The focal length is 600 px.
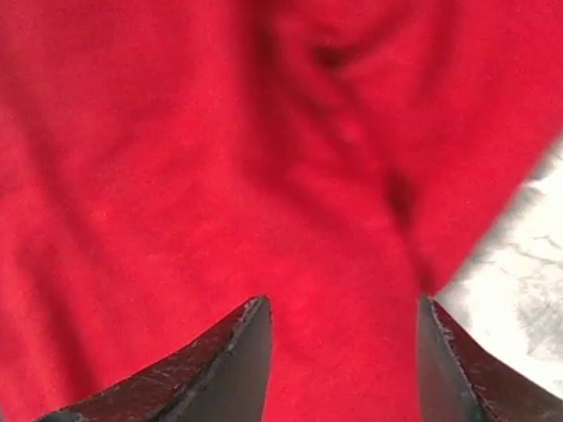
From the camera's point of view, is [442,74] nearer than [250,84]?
Yes

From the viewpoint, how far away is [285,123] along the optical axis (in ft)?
0.76

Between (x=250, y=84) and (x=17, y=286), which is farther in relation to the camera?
(x=17, y=286)

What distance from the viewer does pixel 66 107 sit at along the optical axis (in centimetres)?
29.4

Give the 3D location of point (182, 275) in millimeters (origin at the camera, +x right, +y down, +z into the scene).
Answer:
(-45, 31, 289)

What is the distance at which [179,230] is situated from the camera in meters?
0.28

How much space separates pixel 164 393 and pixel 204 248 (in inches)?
7.53

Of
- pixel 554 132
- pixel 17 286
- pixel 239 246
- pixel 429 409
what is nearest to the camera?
pixel 429 409

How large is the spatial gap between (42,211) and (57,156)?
0.03 metres

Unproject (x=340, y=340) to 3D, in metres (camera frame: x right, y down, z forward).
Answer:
(0.024, 0.053, 0.244)

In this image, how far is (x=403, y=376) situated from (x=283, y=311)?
0.186 feet

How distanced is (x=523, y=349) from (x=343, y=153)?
10.4 centimetres

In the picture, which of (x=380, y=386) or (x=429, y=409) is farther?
(x=380, y=386)

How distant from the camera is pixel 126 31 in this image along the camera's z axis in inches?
10.48

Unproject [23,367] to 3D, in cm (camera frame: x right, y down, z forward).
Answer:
(-14.0, 8.6, 34.5)

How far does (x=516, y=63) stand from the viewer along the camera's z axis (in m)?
0.20

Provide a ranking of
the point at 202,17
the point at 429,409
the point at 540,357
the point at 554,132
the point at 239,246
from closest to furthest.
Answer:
the point at 429,409
the point at 554,132
the point at 540,357
the point at 202,17
the point at 239,246

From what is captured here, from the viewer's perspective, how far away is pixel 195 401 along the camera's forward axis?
3.41 inches

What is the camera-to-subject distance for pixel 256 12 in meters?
0.23

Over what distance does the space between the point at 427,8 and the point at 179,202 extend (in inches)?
5.38

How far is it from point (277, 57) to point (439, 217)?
0.09 m

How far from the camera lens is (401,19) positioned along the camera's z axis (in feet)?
0.70

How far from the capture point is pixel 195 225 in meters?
0.28
